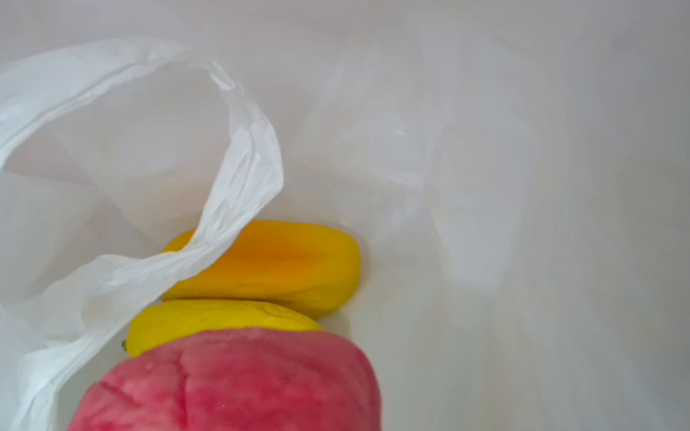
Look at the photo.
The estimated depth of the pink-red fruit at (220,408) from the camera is 0.071 m.
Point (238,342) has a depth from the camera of 0.084 m.
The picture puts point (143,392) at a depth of 0.073 m.
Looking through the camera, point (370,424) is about 0.091 m away.
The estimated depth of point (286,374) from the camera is 0.080 m.
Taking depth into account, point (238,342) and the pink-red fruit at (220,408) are 0.014 m apart.
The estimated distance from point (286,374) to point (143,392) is 0.022 m.
